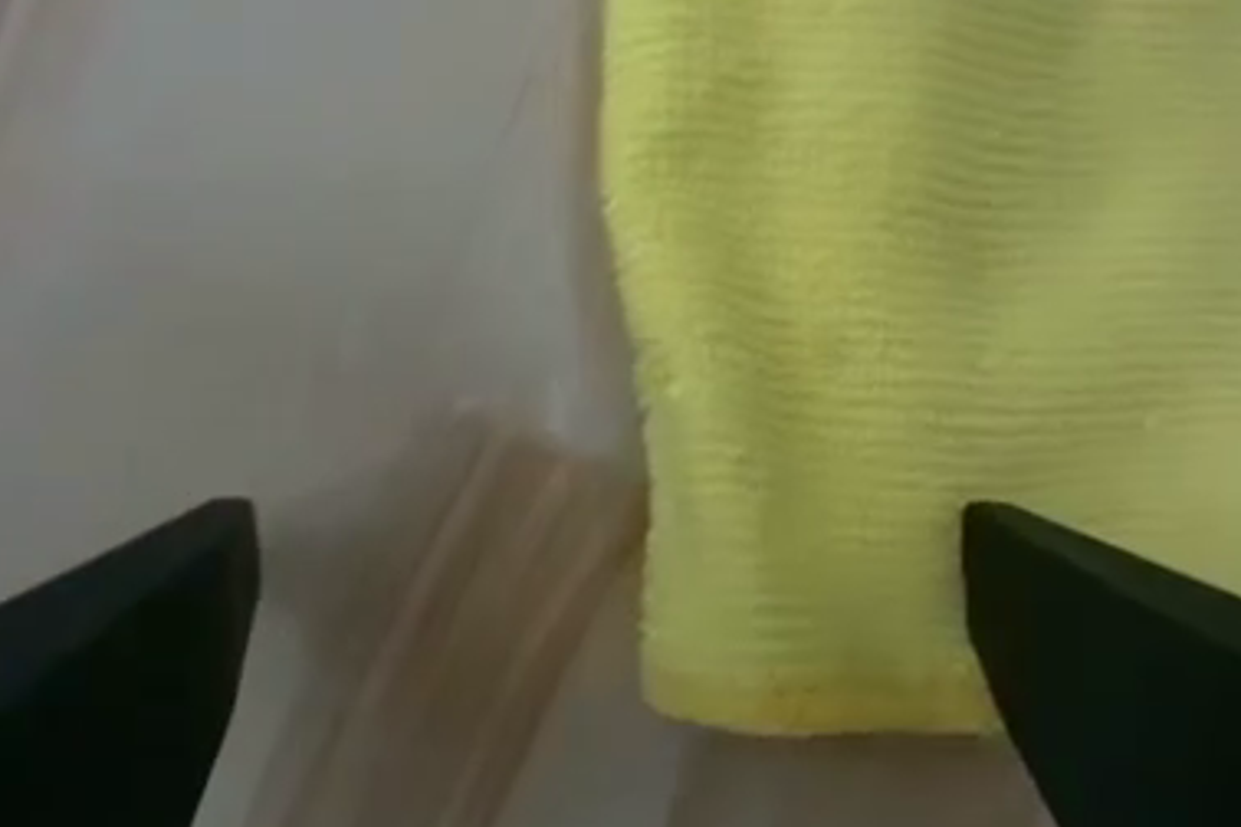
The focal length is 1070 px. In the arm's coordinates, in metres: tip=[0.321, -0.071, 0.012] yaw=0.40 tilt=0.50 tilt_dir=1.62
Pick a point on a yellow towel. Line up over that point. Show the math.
Yellow towel: at (1055, 169)
Where the gripper would land: (593, 543)
Offset right in the picture ≈ 0.052 m
Offset up in the picture ≈ 0.042 m
Picture right, in the arm's axes = (cos(yaw), sin(yaw)) = (cos(0.40), sin(0.40)) = (0.921, 0.389)
Picture up, in the arm's axes = (-sin(yaw), cos(yaw)) = (-0.389, 0.921)
Move = offset right * picture right + offset up * picture up = 0.052 * (0.921, 0.389) + 0.042 * (-0.389, 0.921) = (0.032, 0.059) m
Goal = tip + move = (0.321, -0.071) + (0.032, 0.059) = (0.353, -0.012) m
Distance to move = sqrt(0.032^2 + 0.059^2) = 0.067 m
Lined up before moving (within 0.02 m)? 0.067 >= 0.02, so no
